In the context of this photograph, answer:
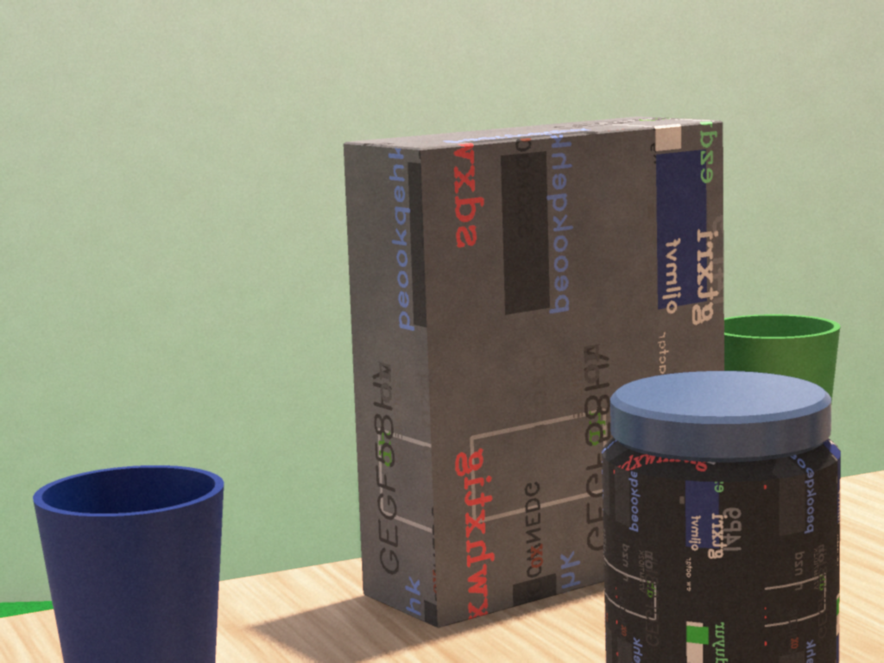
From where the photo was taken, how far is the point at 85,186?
3375 mm

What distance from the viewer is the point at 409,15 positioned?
3315 mm

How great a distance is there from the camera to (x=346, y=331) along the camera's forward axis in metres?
3.424

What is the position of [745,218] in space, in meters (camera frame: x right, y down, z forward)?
(0.573, -0.213, 3.380)

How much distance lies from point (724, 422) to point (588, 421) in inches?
8.96

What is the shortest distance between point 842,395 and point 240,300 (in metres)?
1.169

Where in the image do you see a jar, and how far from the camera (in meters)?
(721, 520), 0.566 meters

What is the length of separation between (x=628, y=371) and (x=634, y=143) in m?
0.101

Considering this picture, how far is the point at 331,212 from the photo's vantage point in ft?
11.096

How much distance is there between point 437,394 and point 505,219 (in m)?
0.079

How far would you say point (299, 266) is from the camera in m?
3.401

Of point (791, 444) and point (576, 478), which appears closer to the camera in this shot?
point (791, 444)

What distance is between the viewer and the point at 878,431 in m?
3.454

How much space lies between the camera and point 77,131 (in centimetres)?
335.7

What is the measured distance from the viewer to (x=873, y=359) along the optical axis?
3.428 m

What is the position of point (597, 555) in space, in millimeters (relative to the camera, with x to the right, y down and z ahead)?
(70, 100, 803)

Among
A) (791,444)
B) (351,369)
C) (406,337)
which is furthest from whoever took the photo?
(351,369)

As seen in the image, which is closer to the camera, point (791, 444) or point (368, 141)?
point (791, 444)
